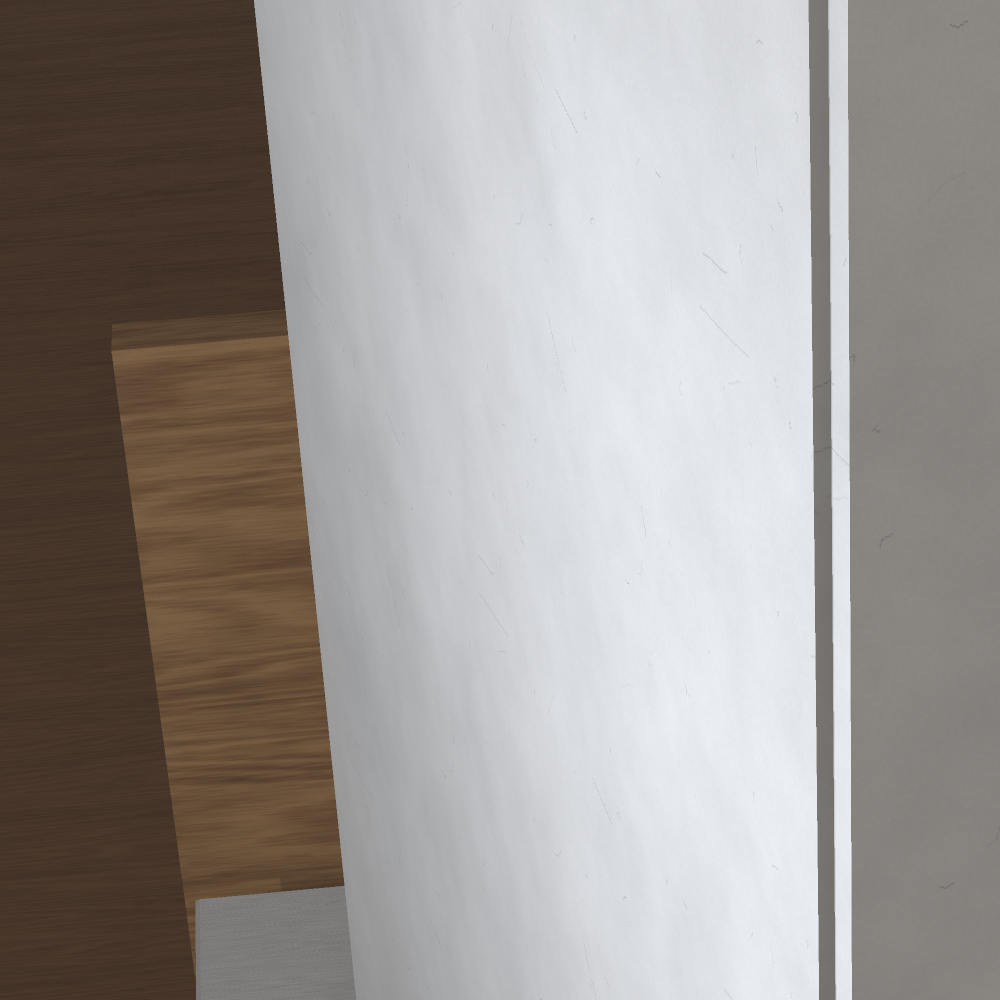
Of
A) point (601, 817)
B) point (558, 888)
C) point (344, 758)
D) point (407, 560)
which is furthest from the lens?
point (344, 758)

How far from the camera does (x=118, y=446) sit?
325.2 centimetres

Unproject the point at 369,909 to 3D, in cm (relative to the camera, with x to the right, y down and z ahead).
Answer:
(-4.5, 14.0, 122.6)

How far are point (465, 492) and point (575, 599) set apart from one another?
0.327ft

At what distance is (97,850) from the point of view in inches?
108.43

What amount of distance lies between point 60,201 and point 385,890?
8.352ft

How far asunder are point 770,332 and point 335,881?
0.850m

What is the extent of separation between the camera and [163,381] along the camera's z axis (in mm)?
1344

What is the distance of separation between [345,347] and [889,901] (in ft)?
1.305

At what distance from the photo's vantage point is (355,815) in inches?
47.79

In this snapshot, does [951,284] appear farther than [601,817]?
No

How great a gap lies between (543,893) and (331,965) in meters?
0.407

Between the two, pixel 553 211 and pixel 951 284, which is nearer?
pixel 951 284

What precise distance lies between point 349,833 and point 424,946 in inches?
4.04

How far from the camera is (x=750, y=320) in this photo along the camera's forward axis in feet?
2.194

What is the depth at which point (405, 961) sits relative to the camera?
3.867 feet

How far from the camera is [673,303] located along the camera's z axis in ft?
2.348

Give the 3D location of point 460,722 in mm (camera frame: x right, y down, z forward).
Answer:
(-11, 63, 1009)

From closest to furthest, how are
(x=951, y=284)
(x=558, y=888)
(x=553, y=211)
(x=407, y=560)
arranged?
(x=951, y=284) → (x=553, y=211) → (x=558, y=888) → (x=407, y=560)

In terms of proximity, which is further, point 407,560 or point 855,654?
point 407,560

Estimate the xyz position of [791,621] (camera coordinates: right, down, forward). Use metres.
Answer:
(0.056, 0.023, 0.684)

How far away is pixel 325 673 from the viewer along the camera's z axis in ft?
3.977

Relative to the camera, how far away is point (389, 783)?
1.138 meters
